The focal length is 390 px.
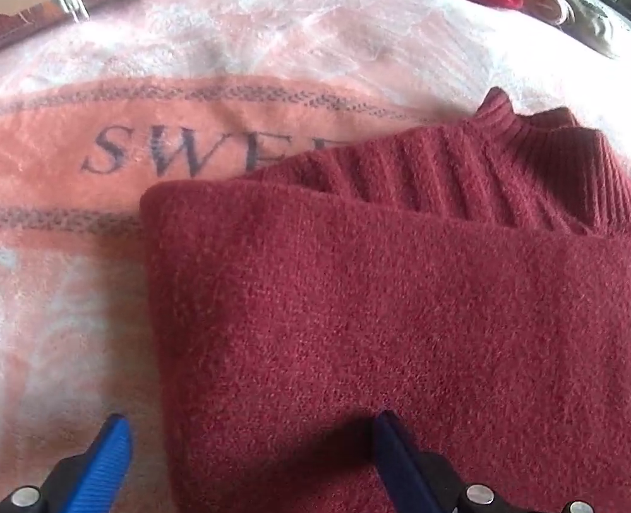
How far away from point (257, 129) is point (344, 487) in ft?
0.57

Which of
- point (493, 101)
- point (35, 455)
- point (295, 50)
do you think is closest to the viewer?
point (35, 455)

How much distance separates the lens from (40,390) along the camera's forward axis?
118mm

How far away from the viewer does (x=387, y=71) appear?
0.25 metres

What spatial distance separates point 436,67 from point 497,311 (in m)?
0.21

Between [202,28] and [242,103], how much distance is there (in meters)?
0.12

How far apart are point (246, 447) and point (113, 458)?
0.127ft

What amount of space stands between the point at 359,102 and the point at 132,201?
0.465ft

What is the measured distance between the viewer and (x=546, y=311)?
0.14 metres

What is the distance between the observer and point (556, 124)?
7.81 inches

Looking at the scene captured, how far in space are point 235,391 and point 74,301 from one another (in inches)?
3.46

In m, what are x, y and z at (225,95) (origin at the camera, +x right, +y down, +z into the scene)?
(-0.050, -0.098, 0.214)

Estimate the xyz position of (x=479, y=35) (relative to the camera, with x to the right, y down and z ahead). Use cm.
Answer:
(16.8, -22.0, 31.4)

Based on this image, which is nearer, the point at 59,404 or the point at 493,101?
the point at 59,404

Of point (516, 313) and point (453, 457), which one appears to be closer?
point (453, 457)

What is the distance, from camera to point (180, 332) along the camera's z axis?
0.378 feet

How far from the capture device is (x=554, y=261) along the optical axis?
0.15 metres

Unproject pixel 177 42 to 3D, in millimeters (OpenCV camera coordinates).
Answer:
(-96, -169, 251)

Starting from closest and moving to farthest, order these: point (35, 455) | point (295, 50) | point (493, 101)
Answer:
point (35, 455) < point (493, 101) < point (295, 50)

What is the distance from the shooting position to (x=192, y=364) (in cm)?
10.9

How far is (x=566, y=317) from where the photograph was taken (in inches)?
5.40

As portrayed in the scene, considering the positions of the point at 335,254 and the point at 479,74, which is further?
the point at 479,74

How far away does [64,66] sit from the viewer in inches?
9.28
